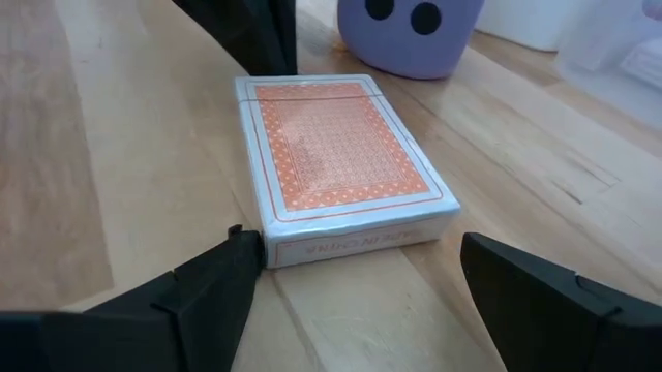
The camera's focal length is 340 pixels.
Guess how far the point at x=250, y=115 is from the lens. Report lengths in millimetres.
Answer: 125mm
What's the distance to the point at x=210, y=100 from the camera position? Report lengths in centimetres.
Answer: 16cm
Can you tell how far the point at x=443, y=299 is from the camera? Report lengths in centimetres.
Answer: 11cm
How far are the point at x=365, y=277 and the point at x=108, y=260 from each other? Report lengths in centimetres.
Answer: 8cm
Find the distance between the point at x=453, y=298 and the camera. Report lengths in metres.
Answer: 0.11m
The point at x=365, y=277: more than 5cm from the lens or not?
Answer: Yes
